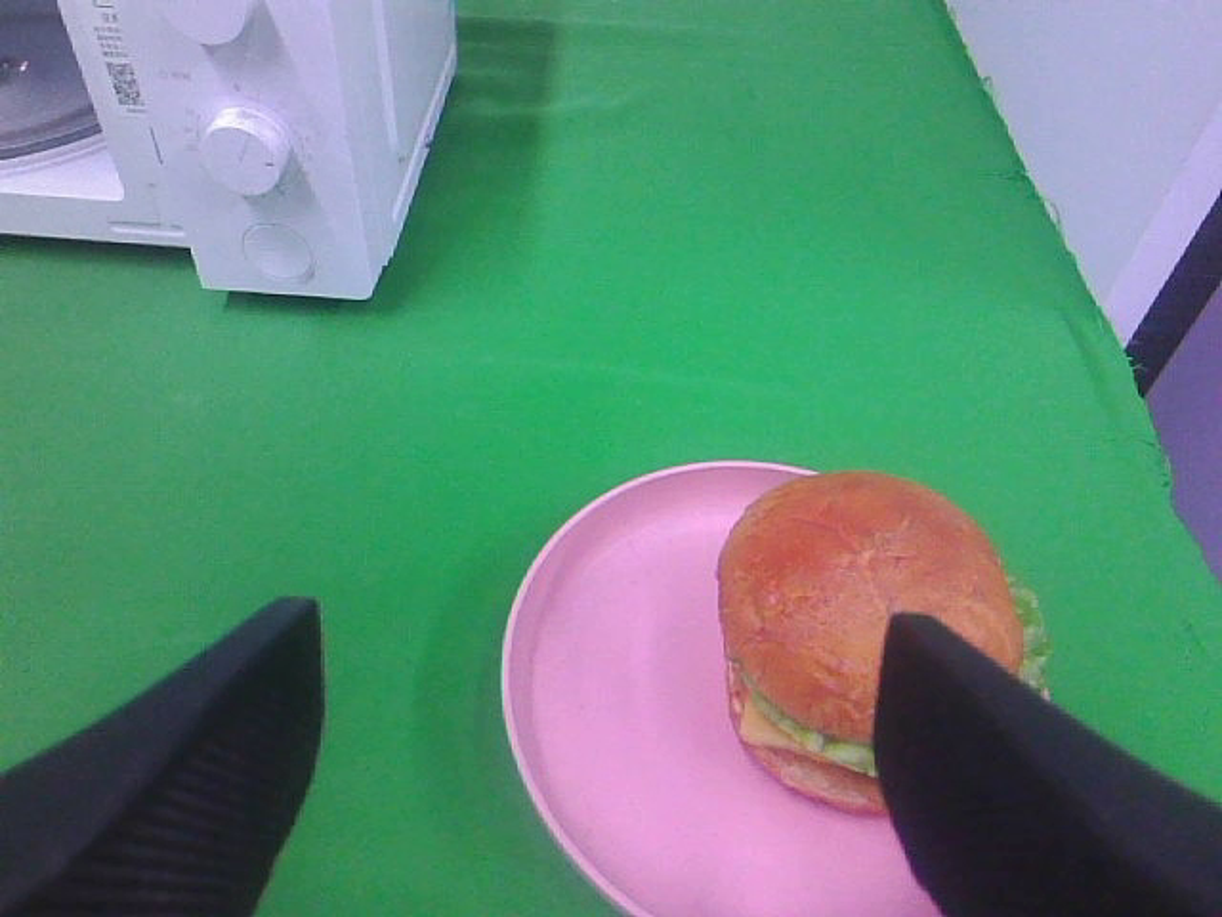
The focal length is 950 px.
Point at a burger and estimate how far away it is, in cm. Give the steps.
Pixel: (860, 610)
Endpoints: (734, 721), (983, 532)
Size in pixels = sqrt((983 - 734)**2 + (721 - 532)**2) = 313 px
Physical size ~ 11.1 cm
Distance from the camera = focal length * physical size / size in pixels = 950 * 11.1 / 313 = 33.7 cm
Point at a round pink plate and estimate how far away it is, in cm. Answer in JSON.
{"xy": [631, 726], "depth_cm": 36.9}
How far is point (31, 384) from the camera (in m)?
0.49
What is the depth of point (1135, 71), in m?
0.58
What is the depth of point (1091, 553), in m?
0.45
